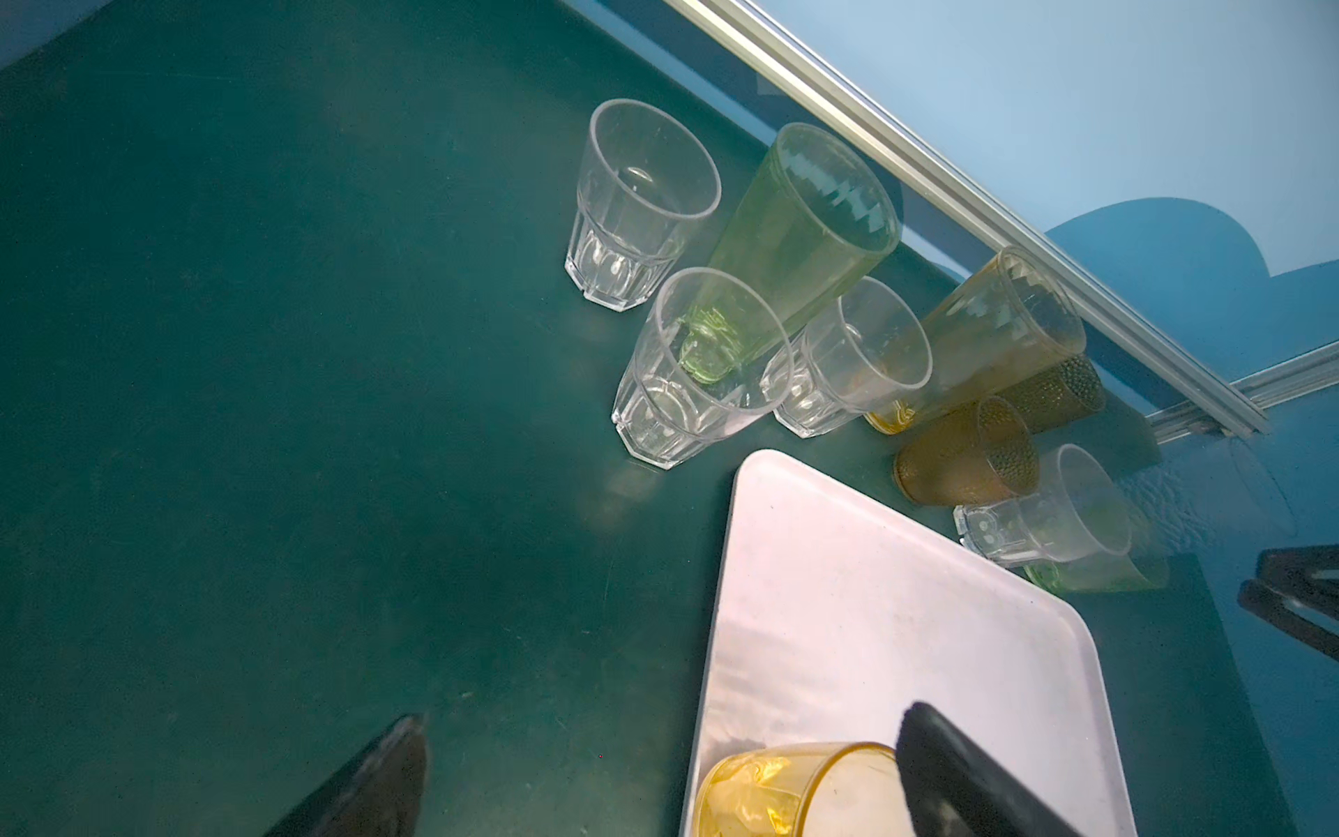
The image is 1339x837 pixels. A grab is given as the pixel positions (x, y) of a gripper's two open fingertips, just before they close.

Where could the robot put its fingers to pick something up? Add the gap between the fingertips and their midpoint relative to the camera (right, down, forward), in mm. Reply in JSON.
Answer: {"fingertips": [[741, 169], [843, 306]], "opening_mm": 90, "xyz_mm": [71, -105, 254]}

